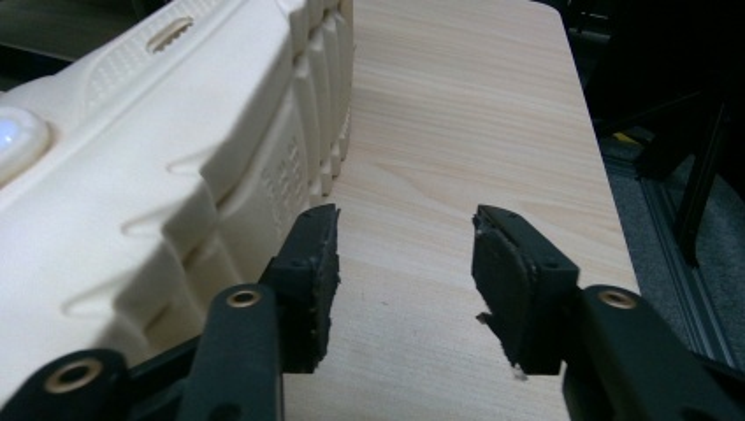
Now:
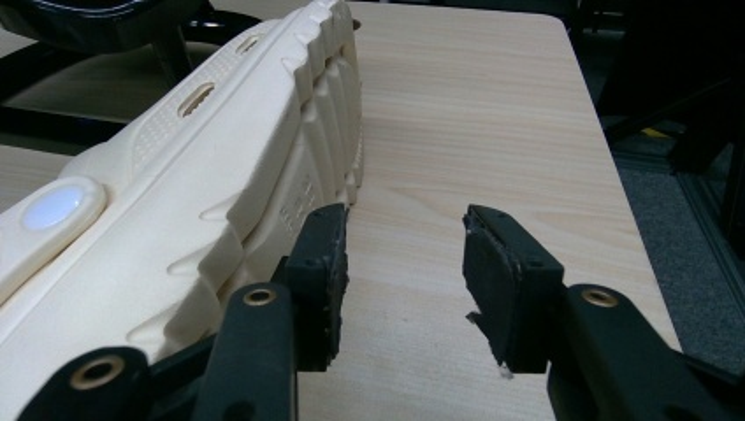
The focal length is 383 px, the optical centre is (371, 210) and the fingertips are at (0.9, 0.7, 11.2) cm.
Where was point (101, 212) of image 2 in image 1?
[41, 153]
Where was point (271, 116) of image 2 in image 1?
[260, 60]
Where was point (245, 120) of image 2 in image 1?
[228, 62]
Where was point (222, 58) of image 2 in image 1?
out of view
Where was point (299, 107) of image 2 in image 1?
[292, 58]
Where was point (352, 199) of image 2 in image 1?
[335, 171]
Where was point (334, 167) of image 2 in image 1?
[321, 133]
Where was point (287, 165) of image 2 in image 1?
[273, 122]
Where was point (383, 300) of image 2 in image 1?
[362, 281]
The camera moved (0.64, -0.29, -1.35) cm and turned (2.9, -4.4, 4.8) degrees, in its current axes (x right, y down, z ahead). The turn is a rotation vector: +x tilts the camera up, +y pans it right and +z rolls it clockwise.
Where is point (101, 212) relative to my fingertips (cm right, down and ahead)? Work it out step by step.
Match in image 1: (41, 153)
Lens distortion: small
With the camera's turn undone = (41, 153) rotated by (-2.9, 4.4, -4.8) degrees = (88, 200)
Shift in x = 88 - 101 = -13 px
Pixels from centre = 88 - 371 = -283 px
Depth = (focal length × move right - pixels from centre × move ahead) / shift = (383 × 0.64 - (-283) × (-1.35)) / (-13) = (245.12 - 382.05) / (-13) = -136.93 / (-13) = 10.5 cm
Right of the camera = (x - centre x) × depth / focal length = (101 - 371) × 10.5 / 383 = -7.4 cm
Down from the camera = (y - centre y) × depth / focal length = (212 - 210) × 10.5 / 383 = 0.1 cm
Offset = (right, down, depth) - fingertips = (-7.4, 0.1, 10.5) - (0.9, 0.7, 11.2) = (-8.3, -0.6, -0.7) cm
Would the fingertips close on that exact spot? no
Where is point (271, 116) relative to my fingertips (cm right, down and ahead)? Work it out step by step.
Match in image 1: (260, 60)
Lens distortion: small
With the camera's turn undone = (260, 60) rotated by (-2.9, 4.4, -4.8) degrees = (282, 93)
Shift in y = 93 - 116 = -23 px
Pixels from centre = 93 - 210 = -117 px
Depth = (focal length × move down - pixels from centre × move ahead) / shift = (383 × (-0.29) - (-117) × (-1.35)) / (-23) = (-111.07 - 157.95) / (-23) = -269.02 / (-23) = 11.7 cm
Right of the camera = (x - centre x) × depth / focal length = (271 - 371) × 11.7 / 383 = -3.1 cm
Down from the camera = (y - centre y) × depth / focal length = (116 - 210) × 11.7 / 383 = -2.9 cm
Offset = (right, down, depth) - fingertips = (-3.1, -2.9, 11.7) - (0.9, 0.7, 11.2) = (-4.0, -3.6, 0.5) cm
Would the fingertips close on that exact spot? no
